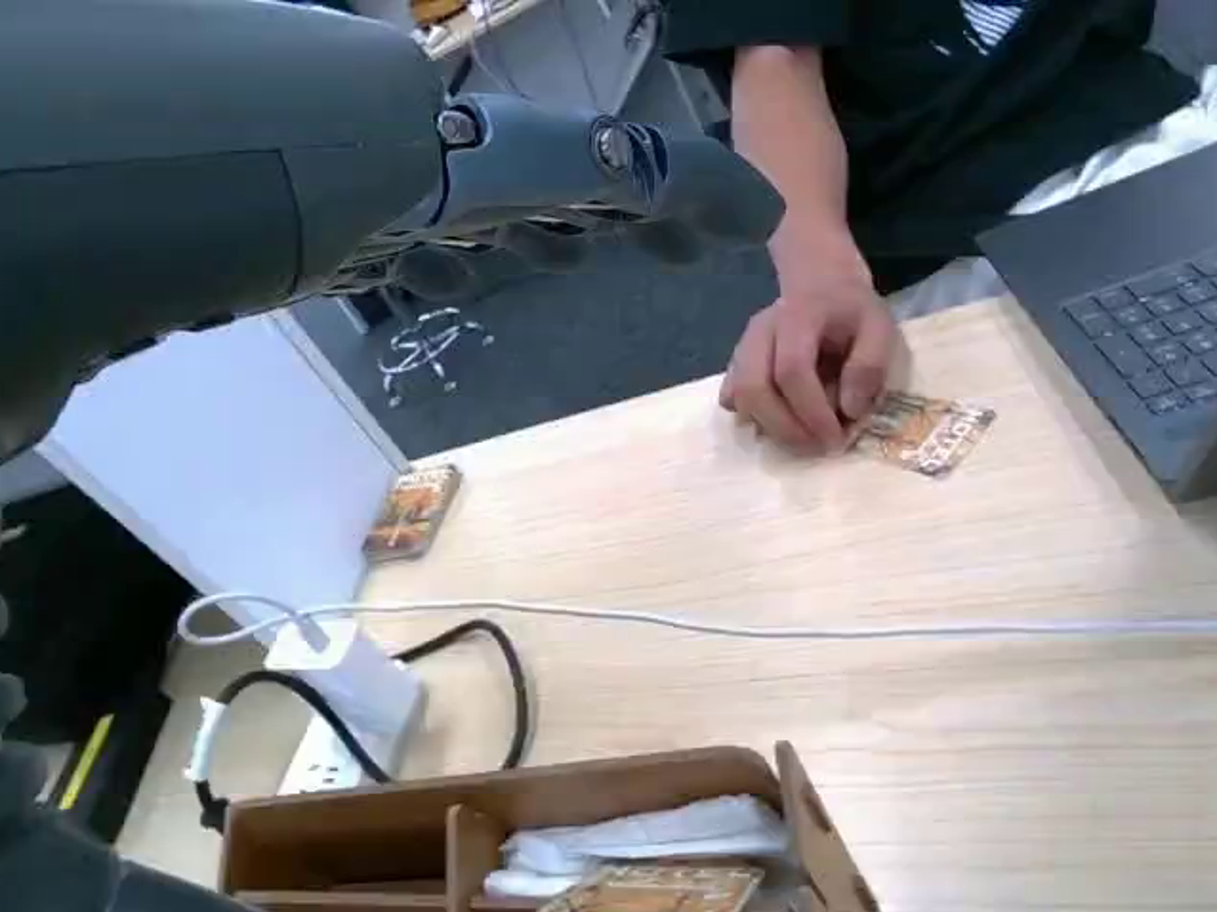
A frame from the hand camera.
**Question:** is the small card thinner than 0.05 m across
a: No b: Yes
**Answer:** a

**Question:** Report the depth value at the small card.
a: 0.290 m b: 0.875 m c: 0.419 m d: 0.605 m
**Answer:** c

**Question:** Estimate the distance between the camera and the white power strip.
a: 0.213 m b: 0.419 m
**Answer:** b

